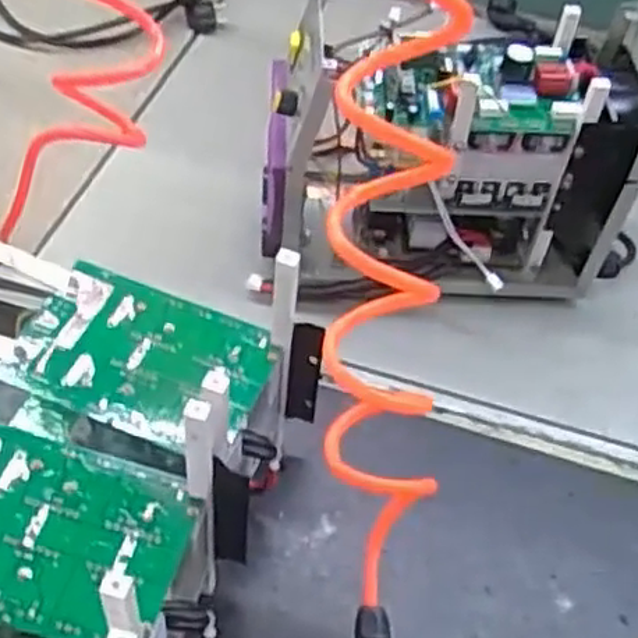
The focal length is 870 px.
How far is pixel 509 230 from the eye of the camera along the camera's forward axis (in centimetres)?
79.7

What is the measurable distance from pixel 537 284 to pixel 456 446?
0.657 feet

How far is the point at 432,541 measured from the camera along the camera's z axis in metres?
0.642

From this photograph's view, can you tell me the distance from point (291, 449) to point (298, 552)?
0.083 metres

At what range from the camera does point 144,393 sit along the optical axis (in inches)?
21.98

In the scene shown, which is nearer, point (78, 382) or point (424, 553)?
point (78, 382)

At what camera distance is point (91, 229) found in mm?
977

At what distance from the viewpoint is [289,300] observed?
0.550 m

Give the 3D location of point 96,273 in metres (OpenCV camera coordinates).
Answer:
(-0.157, -0.032, 0.611)

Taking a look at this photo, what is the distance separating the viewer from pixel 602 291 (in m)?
0.830

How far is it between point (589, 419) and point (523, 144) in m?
0.237

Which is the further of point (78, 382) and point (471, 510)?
point (471, 510)

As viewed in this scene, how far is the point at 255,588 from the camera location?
0.616 metres

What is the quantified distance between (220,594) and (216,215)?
1.400ft

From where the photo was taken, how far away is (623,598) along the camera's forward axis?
0.628 metres

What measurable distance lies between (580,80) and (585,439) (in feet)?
0.962

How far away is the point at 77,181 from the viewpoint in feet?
2.884

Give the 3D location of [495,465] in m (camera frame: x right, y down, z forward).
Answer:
(0.138, 0.115, 0.685)

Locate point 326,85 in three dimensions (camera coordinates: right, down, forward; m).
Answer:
(0.005, -0.172, 0.646)

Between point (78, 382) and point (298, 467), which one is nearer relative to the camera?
point (78, 382)

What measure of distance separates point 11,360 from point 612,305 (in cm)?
54.2
